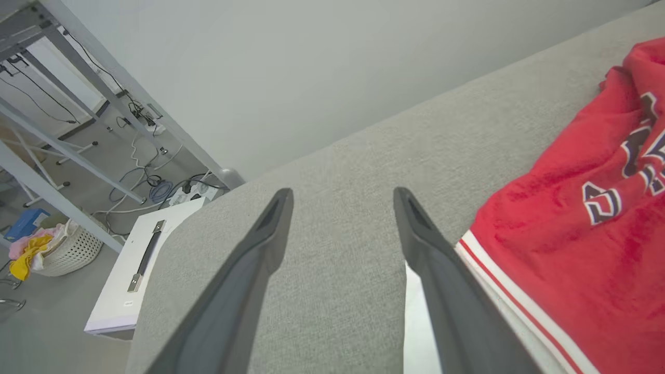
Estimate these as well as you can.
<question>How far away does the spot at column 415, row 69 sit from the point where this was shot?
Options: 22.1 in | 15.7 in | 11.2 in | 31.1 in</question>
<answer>22.1 in</answer>
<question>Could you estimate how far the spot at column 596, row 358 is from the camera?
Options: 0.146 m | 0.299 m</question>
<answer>0.146 m</answer>
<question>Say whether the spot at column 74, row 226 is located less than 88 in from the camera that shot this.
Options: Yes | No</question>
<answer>Yes</answer>
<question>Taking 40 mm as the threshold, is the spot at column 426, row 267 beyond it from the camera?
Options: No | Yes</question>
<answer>Yes</answer>
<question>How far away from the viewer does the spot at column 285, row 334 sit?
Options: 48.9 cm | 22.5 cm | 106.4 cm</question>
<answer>22.5 cm</answer>
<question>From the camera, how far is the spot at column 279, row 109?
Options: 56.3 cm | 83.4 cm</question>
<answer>56.3 cm</answer>
